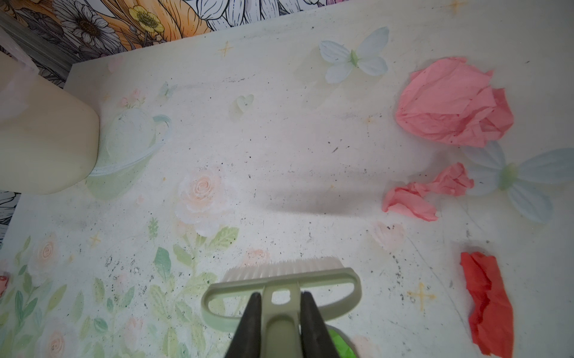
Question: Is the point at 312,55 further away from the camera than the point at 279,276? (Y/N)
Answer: Y

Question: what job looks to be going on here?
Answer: probably cleaning up scraps

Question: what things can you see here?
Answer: there are some crumpled pink and red scraps, a pale rounded container, a pale green object at the gripper, and a light floral surface with a bolder flower print behind it.

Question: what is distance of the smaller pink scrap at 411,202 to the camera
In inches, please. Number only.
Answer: 9

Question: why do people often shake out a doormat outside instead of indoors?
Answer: so the loose dirt and dust don't end up back on the floor inside.

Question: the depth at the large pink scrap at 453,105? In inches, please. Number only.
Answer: 9

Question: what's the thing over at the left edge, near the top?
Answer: a pale, rounded container

